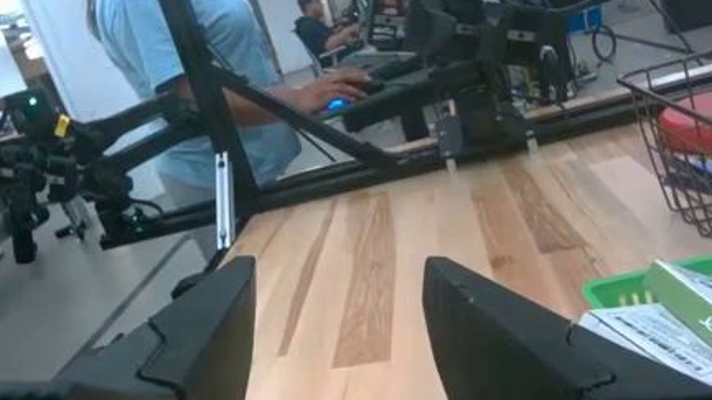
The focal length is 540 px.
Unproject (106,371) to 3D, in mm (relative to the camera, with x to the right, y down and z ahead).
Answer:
(-28, 20, 59)

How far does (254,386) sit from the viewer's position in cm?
40.8

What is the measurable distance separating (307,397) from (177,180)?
0.63 metres

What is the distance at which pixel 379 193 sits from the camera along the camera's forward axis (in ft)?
2.42

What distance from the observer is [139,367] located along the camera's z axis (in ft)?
0.20

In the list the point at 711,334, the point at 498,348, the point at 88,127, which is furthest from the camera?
the point at 88,127

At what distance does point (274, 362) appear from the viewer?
430mm

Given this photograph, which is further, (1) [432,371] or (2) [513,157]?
(2) [513,157]

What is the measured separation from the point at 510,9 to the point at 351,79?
523 mm

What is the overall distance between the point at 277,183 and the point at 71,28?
112.12 inches

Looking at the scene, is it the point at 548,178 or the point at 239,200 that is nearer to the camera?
the point at 548,178

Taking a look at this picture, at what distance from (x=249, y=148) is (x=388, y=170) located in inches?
9.01

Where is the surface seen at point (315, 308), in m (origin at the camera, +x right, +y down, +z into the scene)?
(-0.038, 0.099, 0.493)

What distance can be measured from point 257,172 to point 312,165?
3.82 inches

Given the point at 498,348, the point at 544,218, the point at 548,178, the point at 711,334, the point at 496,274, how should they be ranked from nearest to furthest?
the point at 498,348, the point at 711,334, the point at 496,274, the point at 544,218, the point at 548,178

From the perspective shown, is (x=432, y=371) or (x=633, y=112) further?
(x=633, y=112)

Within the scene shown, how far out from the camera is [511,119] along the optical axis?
0.73 metres

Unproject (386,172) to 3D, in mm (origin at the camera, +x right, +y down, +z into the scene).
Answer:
(41, -40, 778)

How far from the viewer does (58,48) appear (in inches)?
118.85

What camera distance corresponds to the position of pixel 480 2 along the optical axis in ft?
1.92

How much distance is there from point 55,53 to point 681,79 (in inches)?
128.67

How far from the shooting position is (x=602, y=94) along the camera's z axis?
2.589 ft

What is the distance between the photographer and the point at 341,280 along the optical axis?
1.746 feet
